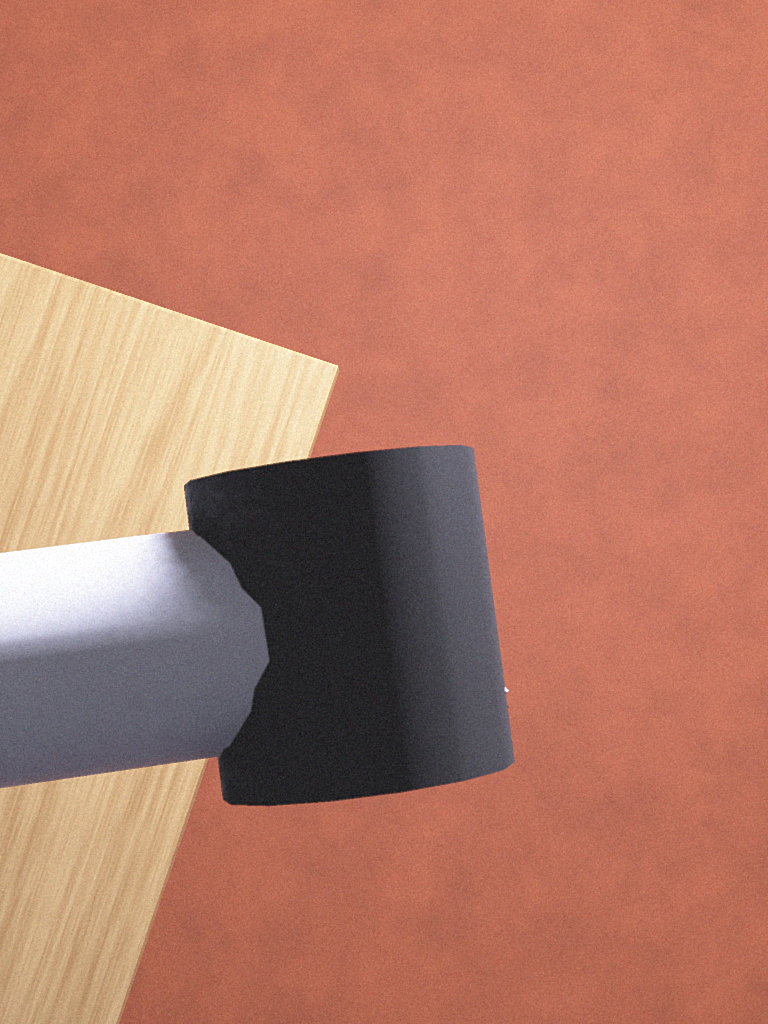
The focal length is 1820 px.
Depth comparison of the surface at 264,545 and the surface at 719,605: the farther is the surface at 719,605.
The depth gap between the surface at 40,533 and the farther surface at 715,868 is 0.90 metres.
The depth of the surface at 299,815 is 1.93 metres.
